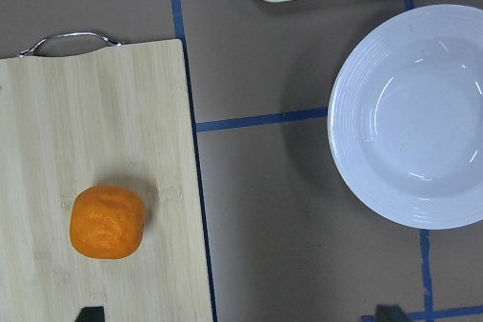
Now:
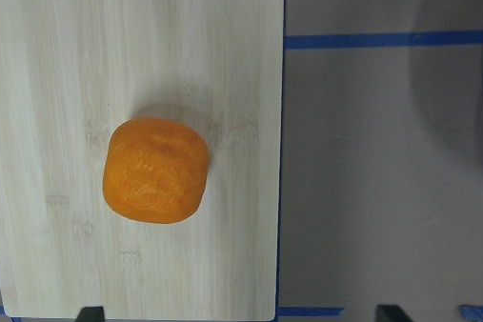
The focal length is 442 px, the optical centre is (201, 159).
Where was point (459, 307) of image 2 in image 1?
[361, 317]
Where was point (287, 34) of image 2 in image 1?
[196, 122]
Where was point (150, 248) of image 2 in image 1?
[113, 288]
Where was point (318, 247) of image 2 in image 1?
[242, 277]
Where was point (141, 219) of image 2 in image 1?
[97, 256]
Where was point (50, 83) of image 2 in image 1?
[36, 169]
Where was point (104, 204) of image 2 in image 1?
[77, 255]
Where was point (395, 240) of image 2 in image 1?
[299, 266]
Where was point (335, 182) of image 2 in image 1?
[246, 224]
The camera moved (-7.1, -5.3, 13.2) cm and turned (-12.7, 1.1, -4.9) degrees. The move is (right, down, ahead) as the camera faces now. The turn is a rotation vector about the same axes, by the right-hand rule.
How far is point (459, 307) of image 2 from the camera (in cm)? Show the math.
Same point in image 1: (361, 317)
Lens distortion: small
With the camera's turn undone = (361, 317) rotated by (12.7, -1.1, 4.9) degrees = (334, 224)
Shift in x = 334 − 459 = -125 px
Pixels from centre = 334 − 201 = 133 px
Depth = (focal length × move right − pixels from centre × move ahead) / shift = (442 × (-7.1) − 133 × 13.2) / (-125) = (-3138.2 − 1755.6) / (-125) = -4893.8 / (-125) = 39.2 cm
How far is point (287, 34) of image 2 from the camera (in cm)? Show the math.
Same point in image 1: (196, 122)
Lens distortion: small
With the camera's turn undone = (196, 122) rotated by (12.7, -1.1, 4.9) degrees = (195, 19)
Shift in x = 195 − 287 = -92 px
Pixels from centre = 195 − 201 = -6 px
Depth = (focal length × move right − pixels from centre × move ahead) / shift = (442 × (-7.1) − (-6) × 13.2) / (-92) = (-3138.2 − (-79.2)) / (-92) = -3059 / (-92) = 33.2 cm
